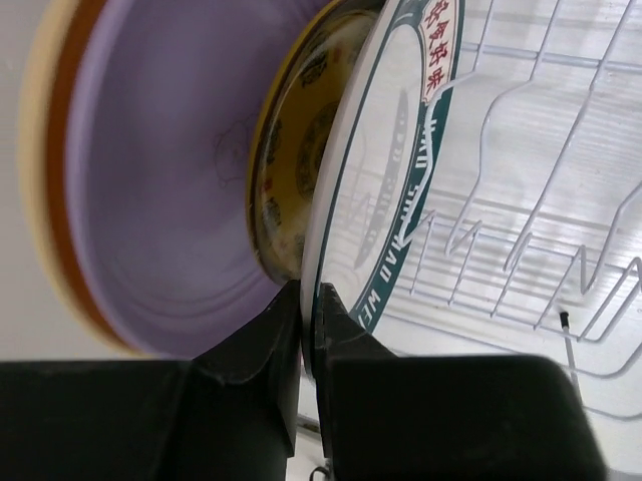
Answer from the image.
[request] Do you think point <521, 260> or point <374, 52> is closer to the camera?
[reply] Point <374, 52>.
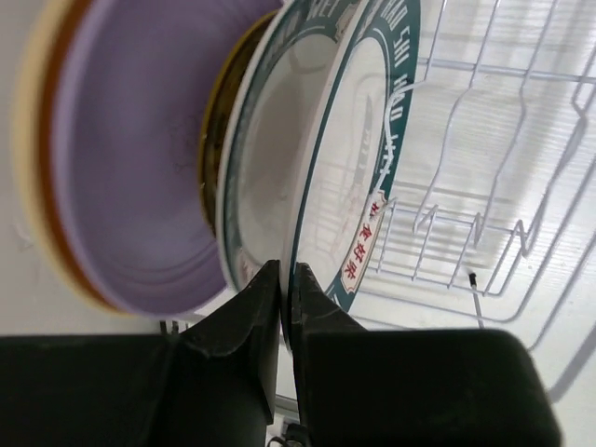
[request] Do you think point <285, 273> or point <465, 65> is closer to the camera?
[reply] Point <285, 273>.
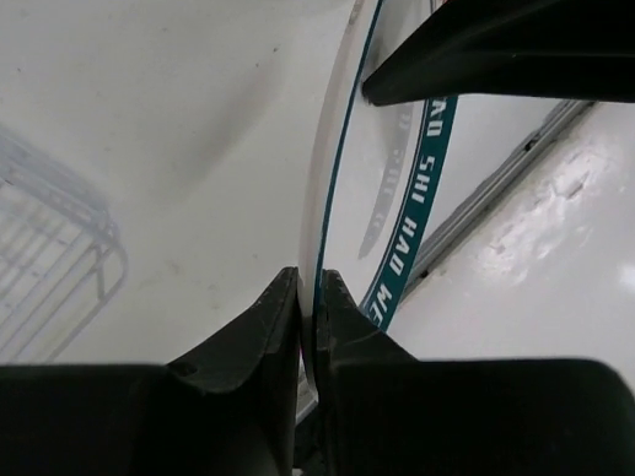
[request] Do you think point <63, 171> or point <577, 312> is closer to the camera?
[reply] Point <63, 171>.
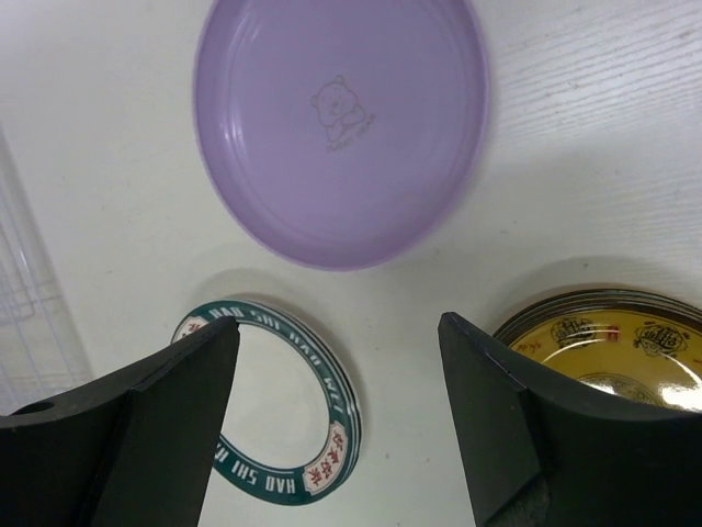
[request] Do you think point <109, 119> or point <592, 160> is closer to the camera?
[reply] Point <592, 160>.
